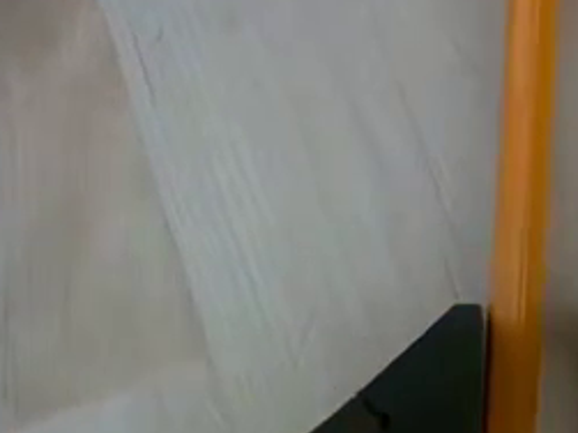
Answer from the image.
What's the range from the camera to the surface at [74, 217]?
142 mm
For the surface at [256, 160] and the surface at [24, 353], whose distance to the camera is larger?
The surface at [24, 353]
Determine whether the surface at [77, 169] is positioned farther from the camera than the surface at [411, 173].
Yes
How far is the surface at [434, 111] from where the picture was taken?
112 mm
